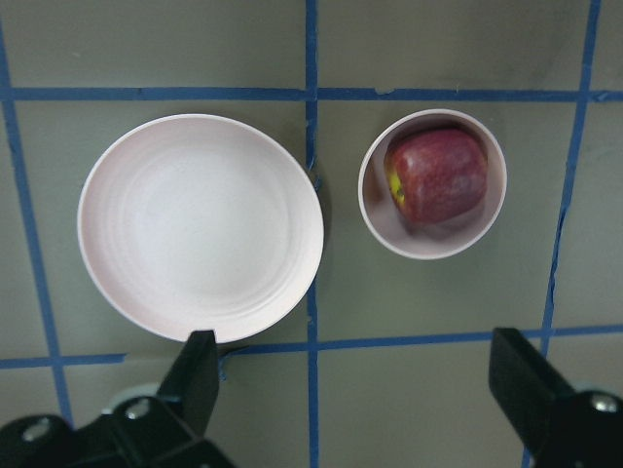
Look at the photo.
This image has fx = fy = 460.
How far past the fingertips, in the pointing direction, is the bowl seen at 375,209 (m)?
0.227 meters.

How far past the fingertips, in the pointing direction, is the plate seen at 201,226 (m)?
0.239 meters.

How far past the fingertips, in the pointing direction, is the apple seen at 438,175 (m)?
0.193 meters.

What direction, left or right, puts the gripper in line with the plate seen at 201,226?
Left.

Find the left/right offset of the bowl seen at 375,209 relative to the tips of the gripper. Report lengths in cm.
Right 3.0 centimeters.

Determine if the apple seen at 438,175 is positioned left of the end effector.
No.

